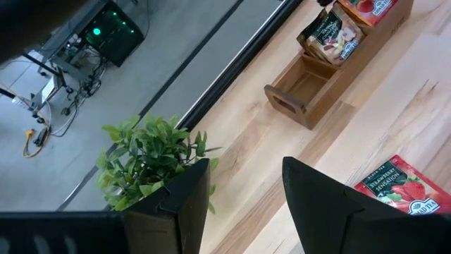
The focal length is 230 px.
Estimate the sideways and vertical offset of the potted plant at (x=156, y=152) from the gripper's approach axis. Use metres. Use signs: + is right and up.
[-0.103, -0.074]
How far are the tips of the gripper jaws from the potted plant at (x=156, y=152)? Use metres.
0.213
